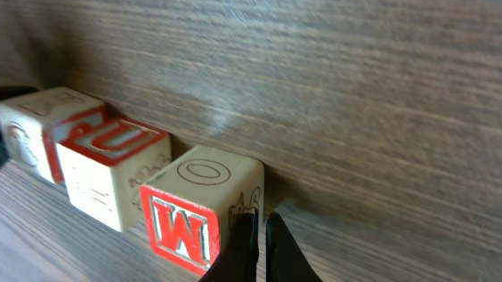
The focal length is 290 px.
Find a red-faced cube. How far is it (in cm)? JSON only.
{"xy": [206, 189], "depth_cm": 8.9}
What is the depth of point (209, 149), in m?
0.110
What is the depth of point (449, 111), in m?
0.072
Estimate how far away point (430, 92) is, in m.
0.072
